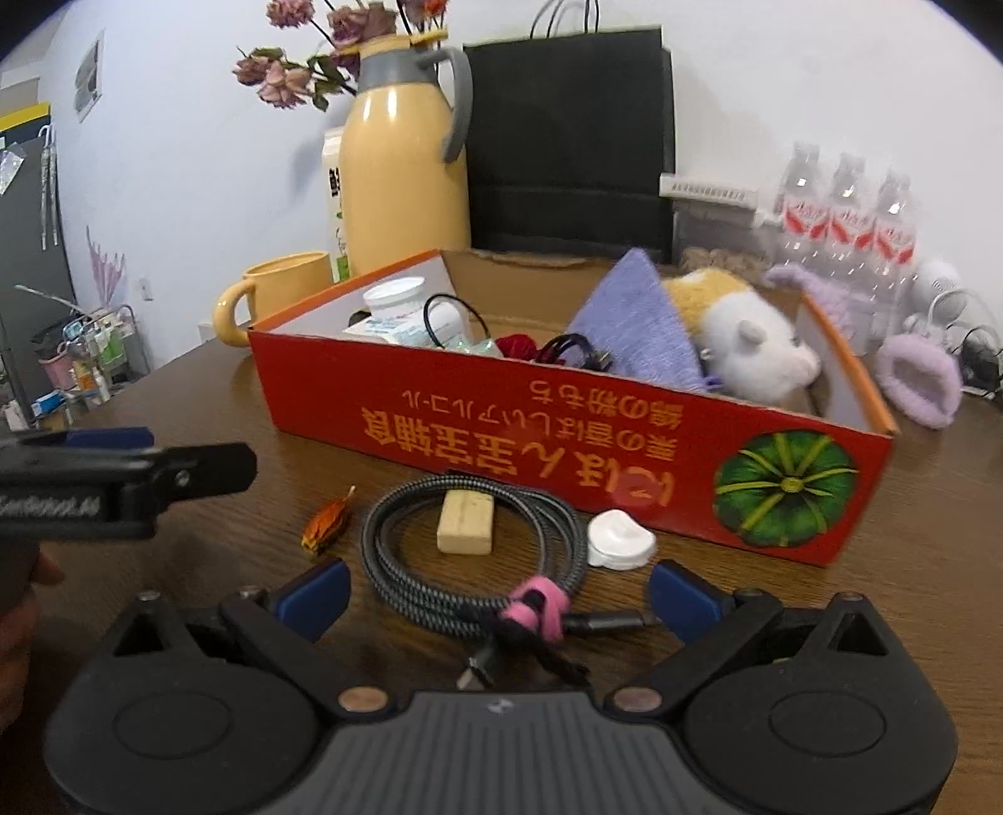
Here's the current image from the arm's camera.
Quick one: in the image, is the orange dried petal right of the white cap at (620, 538) or left of it?
=> left
Which direction, right or left, would a robot push the red cardboard box at (501, 432) to get it to the orange dried petal?
=> left
If the robot picked up the orange dried petal, would it need to carry it left or right to reach the plush toy?
=> right
In this image, would the white cap at (620, 538) be right or left of the beige block at (466, 530)?
=> right
Which way in the image, up or down, should the robot move the white cap at (620, 538) to put it at the plush toy?
=> up
Considering the gripper fingers open to 0.04 m, is the beige block at (466, 530) narrow enough to fit between them?
=> Yes.
